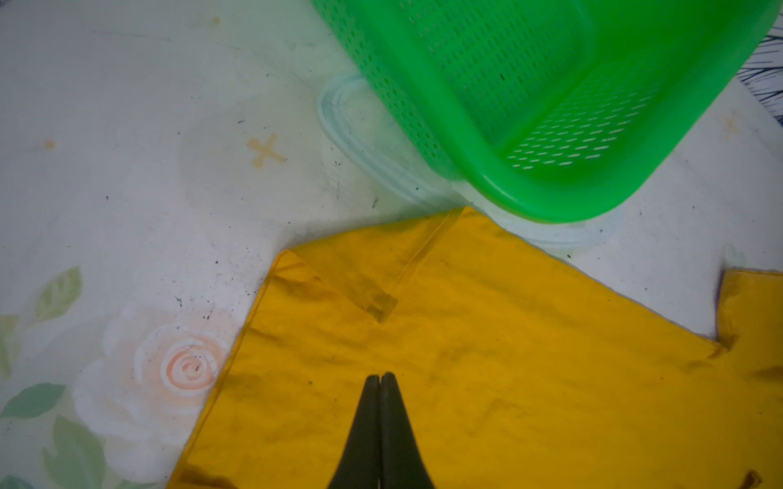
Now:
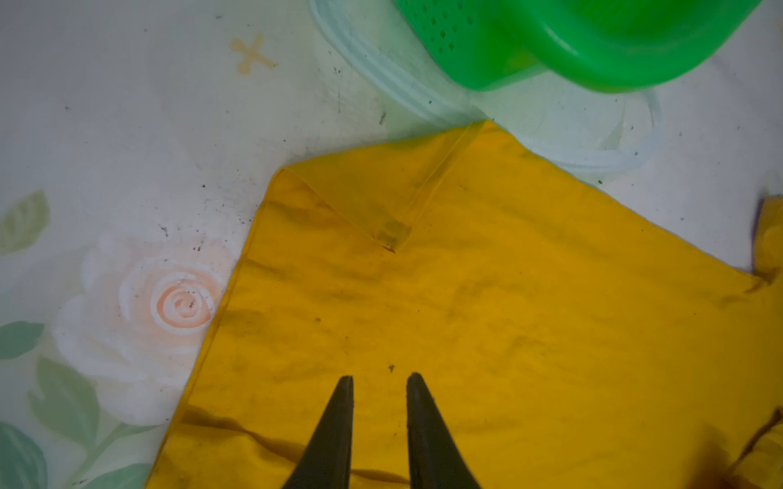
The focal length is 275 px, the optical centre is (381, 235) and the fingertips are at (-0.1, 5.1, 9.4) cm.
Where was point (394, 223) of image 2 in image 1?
[382, 296]
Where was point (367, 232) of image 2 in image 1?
[357, 305]
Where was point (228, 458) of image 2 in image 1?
out of view
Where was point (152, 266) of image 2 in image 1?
[166, 333]
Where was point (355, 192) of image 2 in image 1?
[348, 270]
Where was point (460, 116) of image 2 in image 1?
[443, 200]
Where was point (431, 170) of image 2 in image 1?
[416, 250]
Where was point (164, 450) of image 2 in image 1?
out of view
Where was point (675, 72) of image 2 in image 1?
[606, 208]
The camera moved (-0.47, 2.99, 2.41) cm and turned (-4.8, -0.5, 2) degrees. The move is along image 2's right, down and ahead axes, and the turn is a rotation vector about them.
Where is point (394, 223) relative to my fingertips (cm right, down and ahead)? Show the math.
Match in image 1: (382, 296)
Lens distortion: small, but non-square pixels can throw off triangulation
Depth ≈ 16.6 cm
Right of the camera = (x − centre x) × depth / focal length = (394 − 381) × 16.6 / 275 = 0.8 cm
Down from the camera = (y − centre y) × depth / focal length = (223 − 235) × 16.6 / 275 = -0.7 cm
Offset = (right, down, depth) − fingertips = (0.8, -0.7, 16.6) − (-0.1, 5.1, 9.4) = (0.9, -5.8, 7.2) cm
If I closed now, would that point be between the fingertips? no
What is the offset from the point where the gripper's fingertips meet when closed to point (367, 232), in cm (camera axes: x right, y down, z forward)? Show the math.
Match in image 1: (357, 305)
Lens distortion: small, but non-square pixels can throw off triangulation
Depth ≈ 16.0 cm
Right of the camera = (x − centre x) × depth / focal length = (367 − 381) × 16.0 / 275 = -0.8 cm
Down from the camera = (y − centre y) × depth / focal length = (232 − 235) × 16.0 / 275 = -0.2 cm
Offset = (right, down, depth) − fingertips = (-0.8, -0.2, 16.0) − (-0.1, 5.1, 9.4) = (-0.7, -5.3, 6.6) cm
If I closed now, would that point be between the fingertips? no
